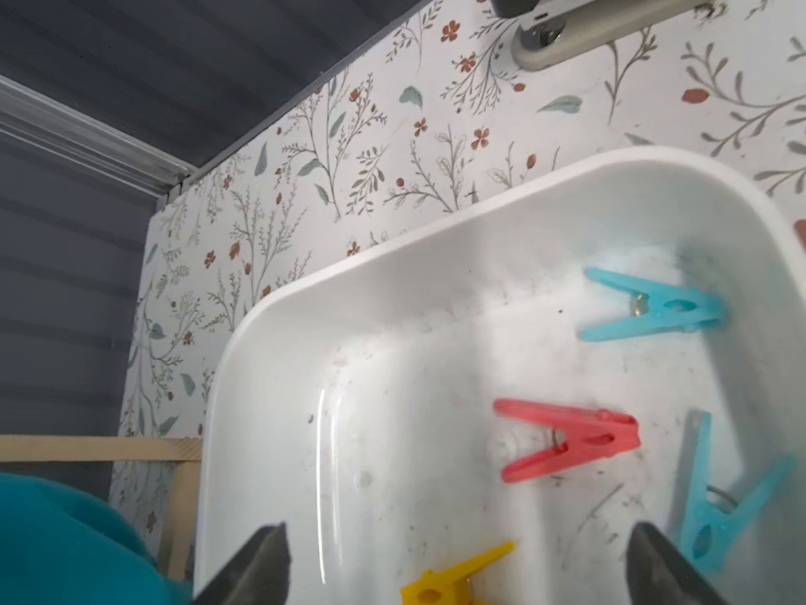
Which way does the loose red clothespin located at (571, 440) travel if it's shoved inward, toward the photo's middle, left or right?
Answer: left
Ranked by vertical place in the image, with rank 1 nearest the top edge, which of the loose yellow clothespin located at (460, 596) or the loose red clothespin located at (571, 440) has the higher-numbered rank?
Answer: the loose yellow clothespin
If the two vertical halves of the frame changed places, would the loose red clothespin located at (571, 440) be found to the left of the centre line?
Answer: yes
